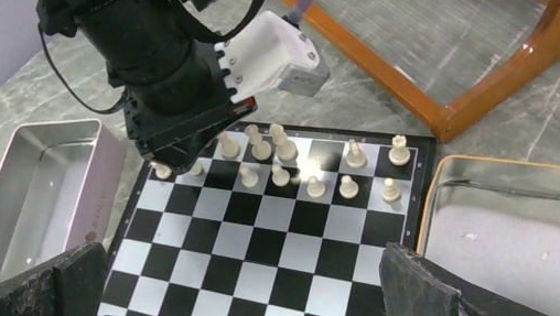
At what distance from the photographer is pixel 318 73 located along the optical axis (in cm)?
35.5

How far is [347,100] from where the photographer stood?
1.608 ft

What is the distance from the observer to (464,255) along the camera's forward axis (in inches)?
14.99

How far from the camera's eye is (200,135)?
0.402m

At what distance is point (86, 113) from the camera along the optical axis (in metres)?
0.575

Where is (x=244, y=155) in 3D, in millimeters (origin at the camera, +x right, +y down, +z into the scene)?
(-35, -2, 466)

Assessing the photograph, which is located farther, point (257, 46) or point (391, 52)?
point (391, 52)

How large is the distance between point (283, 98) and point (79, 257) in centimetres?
40.1

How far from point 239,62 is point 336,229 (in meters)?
0.159

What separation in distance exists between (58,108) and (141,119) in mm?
286

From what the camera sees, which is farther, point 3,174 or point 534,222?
point 3,174

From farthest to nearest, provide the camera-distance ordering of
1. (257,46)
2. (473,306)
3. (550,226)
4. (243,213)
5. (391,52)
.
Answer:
1. (391,52)
2. (243,213)
3. (550,226)
4. (257,46)
5. (473,306)

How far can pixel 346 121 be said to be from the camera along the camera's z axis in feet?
1.566

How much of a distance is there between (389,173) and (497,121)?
0.111 metres

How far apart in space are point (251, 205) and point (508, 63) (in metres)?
0.251

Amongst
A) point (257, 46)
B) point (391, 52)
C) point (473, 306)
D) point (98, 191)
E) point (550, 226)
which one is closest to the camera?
point (473, 306)

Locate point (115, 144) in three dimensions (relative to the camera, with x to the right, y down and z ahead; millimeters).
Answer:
(-177, -14, 508)

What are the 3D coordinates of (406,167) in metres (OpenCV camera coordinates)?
(0.108, 0.009, 0.418)

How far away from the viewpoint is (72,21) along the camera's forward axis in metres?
0.285

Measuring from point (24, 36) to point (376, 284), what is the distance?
0.579 metres

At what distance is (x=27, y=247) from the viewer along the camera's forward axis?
49.4 centimetres

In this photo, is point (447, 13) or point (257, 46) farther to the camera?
point (447, 13)

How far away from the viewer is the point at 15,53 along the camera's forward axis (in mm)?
659
